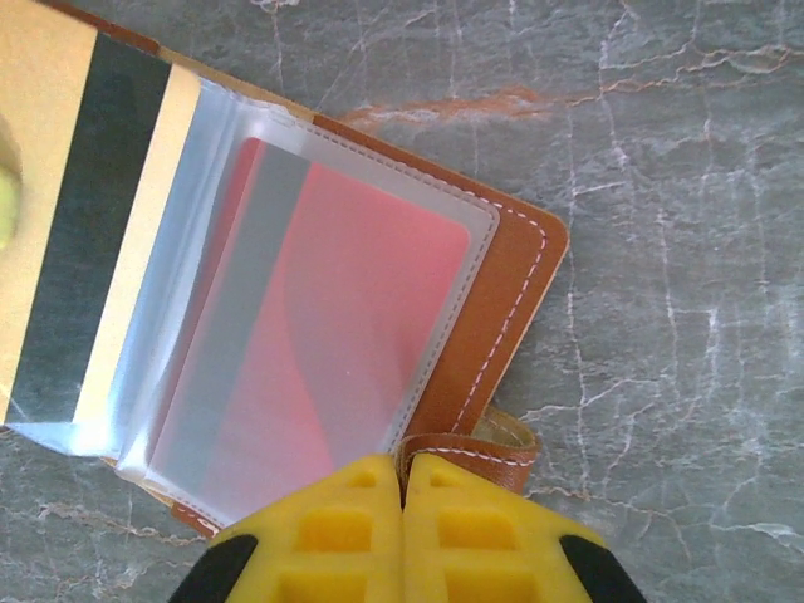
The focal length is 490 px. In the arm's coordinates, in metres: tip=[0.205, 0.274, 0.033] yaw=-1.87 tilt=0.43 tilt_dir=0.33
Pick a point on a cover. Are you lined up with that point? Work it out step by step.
Cover: at (498, 302)
Spot straight below the gripper: (430, 442)
Offset right in the image ≈ 0.016 m
Offset up in the image ≈ 0.034 m
Image right, in the arm's axes = (cos(yaw), sin(yaw)) = (cos(-1.87), sin(-1.87)) = (-0.295, -0.956)
Image up, in the arm's axes = (-sin(yaw), cos(yaw)) = (0.956, -0.295)
Move = offset right * image right + offset up * image up = 0.016 * (-0.295, -0.956) + 0.034 * (0.956, -0.295) = (0.028, -0.025) m
Target = tip + move = (0.205, 0.274) + (0.028, -0.025) = (0.233, 0.249) m
Distance to move = sqrt(0.028^2 + (-0.025)^2) = 0.038 m
Lined up (within 0.02 m)? 0.038 >= 0.02, so no
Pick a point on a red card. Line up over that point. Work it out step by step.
Red card: at (315, 328)
Spot straight below the gripper: (430, 442)
Offset right in the image ≈ -0.022 m
Offset up in the image ≈ 0.028 m
Image right, in the arm's axes = (cos(yaw), sin(yaw)) = (cos(-1.87), sin(-1.87)) = (-0.295, -0.956)
Image up, in the arm's axes = (-sin(yaw), cos(yaw)) = (0.956, -0.295)
Move = offset right * image right + offset up * image up = -0.022 * (-0.295, -0.956) + 0.028 * (0.956, -0.295) = (0.033, 0.013) m
Target = tip + move = (0.205, 0.274) + (0.033, 0.013) = (0.238, 0.287) m
Distance to move = sqrt(0.033^2 + 0.013^2) = 0.035 m
Lined up before the move (within 0.02 m)? 0.035 >= 0.02, so no
